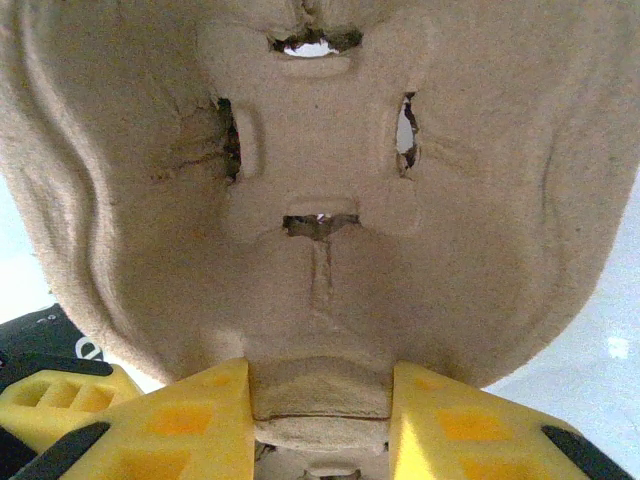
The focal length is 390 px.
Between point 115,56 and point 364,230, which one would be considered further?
point 364,230

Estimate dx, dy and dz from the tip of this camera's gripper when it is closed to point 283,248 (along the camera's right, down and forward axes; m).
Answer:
(-0.010, -0.032, 0.004)

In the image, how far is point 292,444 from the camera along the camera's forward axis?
8.4 centimetres

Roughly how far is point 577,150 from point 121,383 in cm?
15.9

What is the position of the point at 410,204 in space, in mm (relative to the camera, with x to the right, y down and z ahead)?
(23, -9, 96)

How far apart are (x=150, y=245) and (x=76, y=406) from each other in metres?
0.095

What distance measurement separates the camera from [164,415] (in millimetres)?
69

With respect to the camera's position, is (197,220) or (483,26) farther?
(197,220)

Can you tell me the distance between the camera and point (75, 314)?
0.078 m

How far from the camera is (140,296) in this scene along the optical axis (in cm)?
8.4

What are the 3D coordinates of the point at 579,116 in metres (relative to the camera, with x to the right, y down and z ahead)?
(0.043, -0.020, 0.064)

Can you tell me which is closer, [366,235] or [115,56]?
[115,56]

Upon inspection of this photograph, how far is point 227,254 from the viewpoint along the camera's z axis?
99mm

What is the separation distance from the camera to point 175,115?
0.276 ft

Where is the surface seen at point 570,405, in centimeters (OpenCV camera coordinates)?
(10.9, 7.1, 16.8)

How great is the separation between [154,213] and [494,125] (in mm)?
69

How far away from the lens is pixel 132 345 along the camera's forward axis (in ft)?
0.271

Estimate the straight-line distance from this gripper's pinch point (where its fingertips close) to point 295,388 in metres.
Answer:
0.014

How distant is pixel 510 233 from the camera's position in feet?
0.251

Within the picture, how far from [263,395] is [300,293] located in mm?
23

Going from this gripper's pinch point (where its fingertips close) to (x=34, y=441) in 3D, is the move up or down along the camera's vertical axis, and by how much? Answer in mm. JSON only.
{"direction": "down", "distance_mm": 39}

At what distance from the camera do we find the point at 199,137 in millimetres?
91

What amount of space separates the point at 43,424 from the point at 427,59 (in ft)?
0.538

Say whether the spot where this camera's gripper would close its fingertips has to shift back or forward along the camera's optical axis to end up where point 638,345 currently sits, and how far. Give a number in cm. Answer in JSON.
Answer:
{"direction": "forward", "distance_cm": 5.4}
